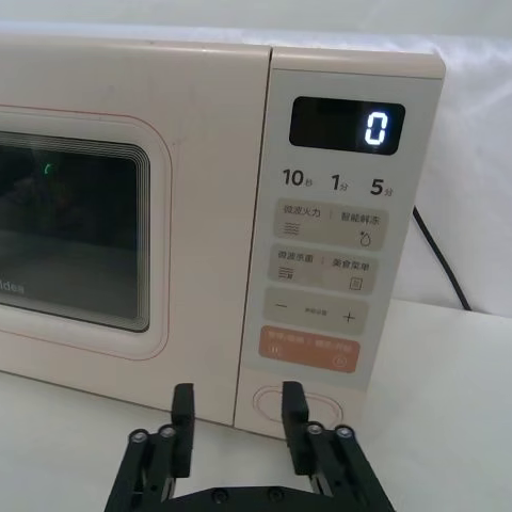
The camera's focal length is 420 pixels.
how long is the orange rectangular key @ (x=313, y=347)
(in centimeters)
5.9

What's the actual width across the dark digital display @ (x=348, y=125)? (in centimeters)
2.4

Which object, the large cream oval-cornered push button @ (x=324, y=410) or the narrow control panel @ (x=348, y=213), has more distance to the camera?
large cream oval-cornered push button

